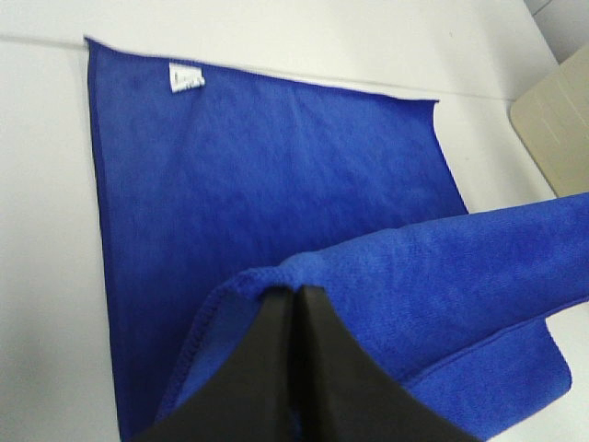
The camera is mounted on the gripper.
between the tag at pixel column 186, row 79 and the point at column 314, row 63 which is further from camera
Comparing the tag at pixel column 186, row 79 with the point at column 314, row 63, the object at greater depth is the point at column 314, row 63.
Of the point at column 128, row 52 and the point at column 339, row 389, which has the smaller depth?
Comparing how far the point at column 128, row 52 and the point at column 339, row 389 are from the camera, the nearer is the point at column 339, row 389.
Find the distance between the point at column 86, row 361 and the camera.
From the viewpoint of this photo, the point at column 86, row 361 is 23.8 cm away.
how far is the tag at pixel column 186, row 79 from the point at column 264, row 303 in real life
In the real scene, the point at column 264, row 303 and the tag at pixel column 186, row 79 are separated by 27.5 cm, point to point.
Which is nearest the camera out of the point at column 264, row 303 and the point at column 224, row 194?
The nearer to the camera, of the point at column 264, row 303 and the point at column 224, row 194, is the point at column 264, row 303.
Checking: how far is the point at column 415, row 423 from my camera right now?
The range from the camera to the point at column 415, row 423 is 6.3 cm.
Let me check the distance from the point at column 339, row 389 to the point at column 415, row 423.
The direct distance between the point at column 339, row 389 and the point at column 415, row 423 works out to 1.4 cm.
